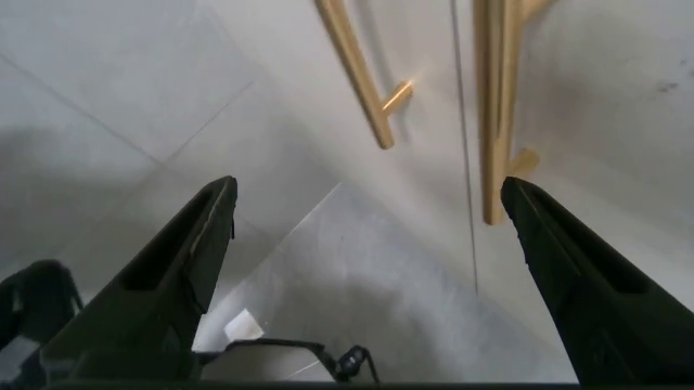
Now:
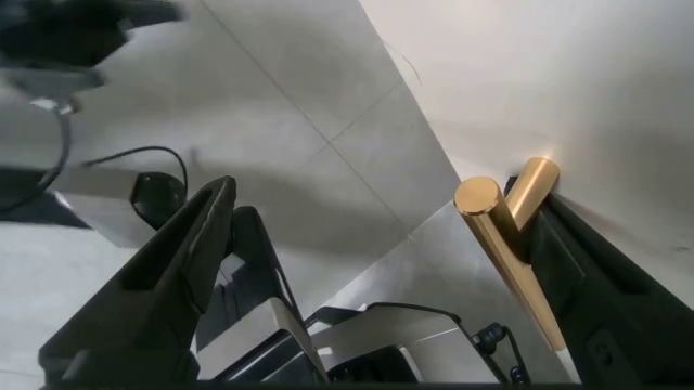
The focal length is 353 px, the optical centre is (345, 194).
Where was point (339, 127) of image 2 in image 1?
[171, 147]
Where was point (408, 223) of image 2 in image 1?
[275, 234]
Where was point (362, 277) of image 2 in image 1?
[230, 299]
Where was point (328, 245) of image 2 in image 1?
hidden
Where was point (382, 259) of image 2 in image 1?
[250, 275]
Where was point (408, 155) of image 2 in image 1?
[261, 169]
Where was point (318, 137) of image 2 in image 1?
[144, 160]
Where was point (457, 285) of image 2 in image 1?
[326, 295]
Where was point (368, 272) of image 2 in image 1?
[236, 292]
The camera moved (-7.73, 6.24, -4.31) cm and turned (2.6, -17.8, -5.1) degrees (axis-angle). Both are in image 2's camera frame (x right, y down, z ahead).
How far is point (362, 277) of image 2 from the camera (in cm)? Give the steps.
Match in image 1: (230, 299)
Lens distortion: small
Without the rotation = (230, 299) rotated by (-2.6, 17.8, 5.1) degrees = (334, 305)
Disparity in x = 334 - 362 = -28 px
Pixels from centre = 334 - 345 = -11 px
Depth = (focal length · move right - pixels from centre · move ahead) / disparity = (353 · (-7.73) - (-11) · (-4.31)) / (-28) = (-2728.69 - 47.41) / (-28) = -2776.1 / (-28) = 99.1 cm
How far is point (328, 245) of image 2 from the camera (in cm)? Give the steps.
Match in image 1: hidden, so can't triangulate
Depth ≈ 87.1 cm
